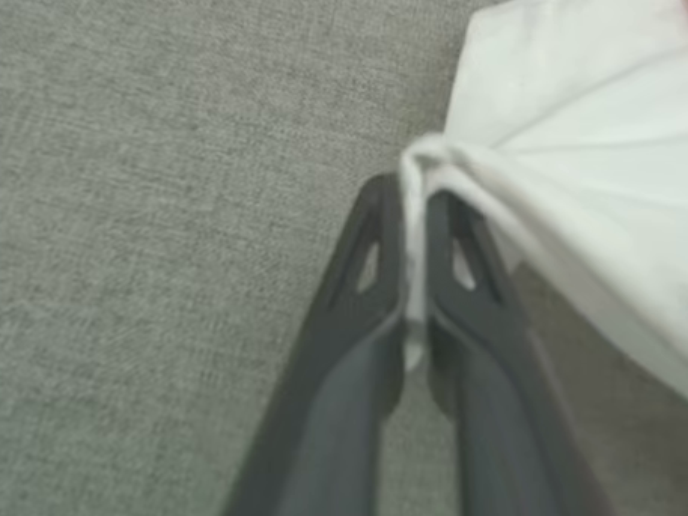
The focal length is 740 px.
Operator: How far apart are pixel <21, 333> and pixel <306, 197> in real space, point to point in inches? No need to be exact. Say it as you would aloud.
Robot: two inches
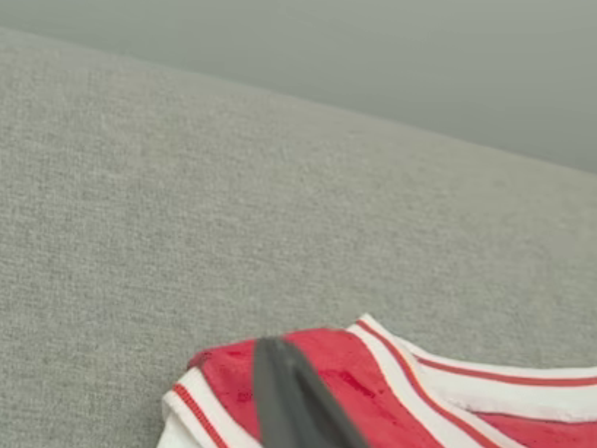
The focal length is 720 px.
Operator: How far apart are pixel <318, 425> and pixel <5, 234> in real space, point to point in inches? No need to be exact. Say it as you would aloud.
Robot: seven inches
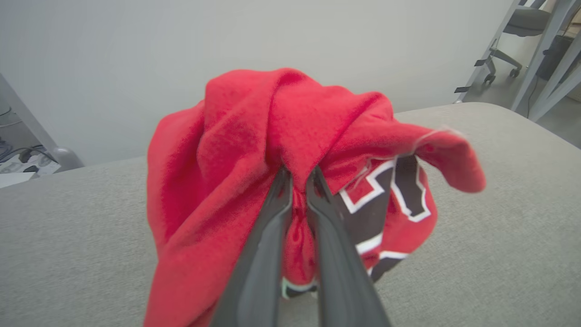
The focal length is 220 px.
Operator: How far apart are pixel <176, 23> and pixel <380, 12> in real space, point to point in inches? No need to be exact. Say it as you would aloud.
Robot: seventeen inches
